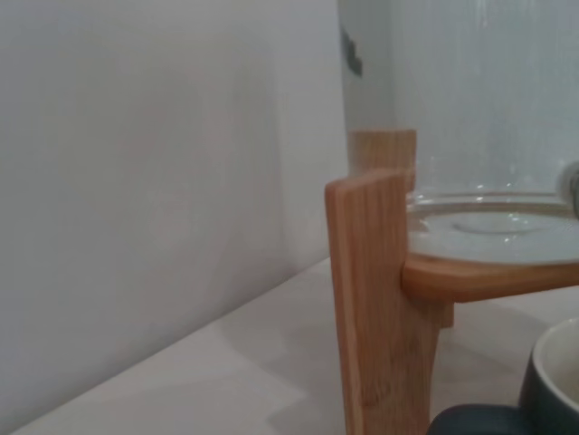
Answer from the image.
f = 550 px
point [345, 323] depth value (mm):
234
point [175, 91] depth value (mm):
378
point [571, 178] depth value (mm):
217
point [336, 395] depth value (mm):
327
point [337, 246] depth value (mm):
223
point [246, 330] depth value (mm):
411
